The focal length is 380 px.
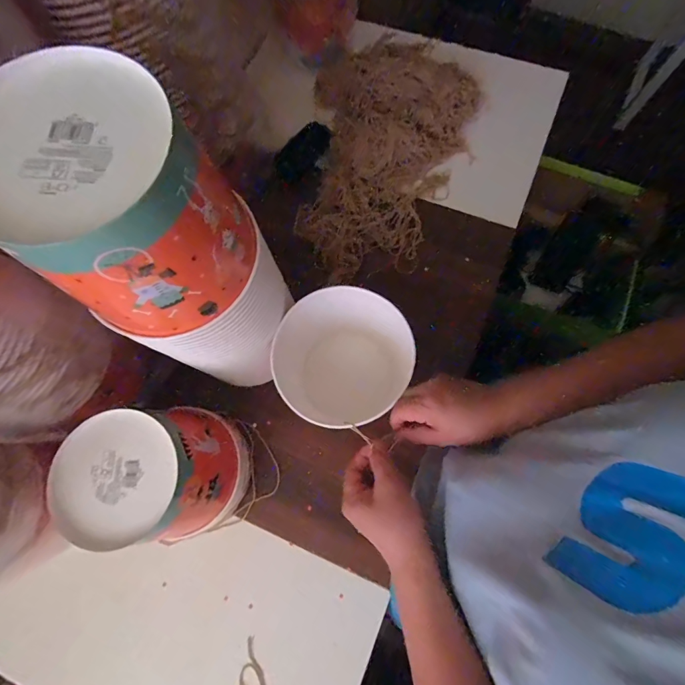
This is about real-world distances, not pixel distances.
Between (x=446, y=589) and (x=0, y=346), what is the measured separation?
429mm

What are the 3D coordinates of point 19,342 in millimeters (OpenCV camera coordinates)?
(-281, 0, 327)

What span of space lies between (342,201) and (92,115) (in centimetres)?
42.1

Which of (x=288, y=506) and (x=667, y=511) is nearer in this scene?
(x=667, y=511)

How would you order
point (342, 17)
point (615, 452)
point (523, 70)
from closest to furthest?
1. point (615, 452)
2. point (342, 17)
3. point (523, 70)

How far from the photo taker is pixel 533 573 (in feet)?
0.74

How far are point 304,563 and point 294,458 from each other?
13.8cm

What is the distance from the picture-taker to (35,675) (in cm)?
45.7

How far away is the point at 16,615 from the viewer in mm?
468

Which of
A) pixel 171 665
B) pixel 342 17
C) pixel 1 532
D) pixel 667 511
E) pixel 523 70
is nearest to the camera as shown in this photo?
pixel 667 511

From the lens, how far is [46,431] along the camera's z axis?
0.40 metres

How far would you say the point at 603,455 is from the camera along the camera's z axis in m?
0.23

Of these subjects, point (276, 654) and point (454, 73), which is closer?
point (276, 654)

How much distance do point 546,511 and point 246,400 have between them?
41.0 cm

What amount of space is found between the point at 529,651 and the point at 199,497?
0.33 metres

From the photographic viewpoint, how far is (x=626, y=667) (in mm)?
167

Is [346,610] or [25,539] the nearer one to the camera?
[25,539]

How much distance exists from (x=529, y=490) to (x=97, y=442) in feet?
1.32

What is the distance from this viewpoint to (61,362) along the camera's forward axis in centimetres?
38.0

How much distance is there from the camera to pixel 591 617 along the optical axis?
18.7 cm

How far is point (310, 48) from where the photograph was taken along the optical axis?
25.85 inches

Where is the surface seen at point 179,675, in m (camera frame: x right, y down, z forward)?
(-0.200, 0.409, 0.462)

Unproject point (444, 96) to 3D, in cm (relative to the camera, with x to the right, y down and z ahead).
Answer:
(17.0, -41.0, 62.6)
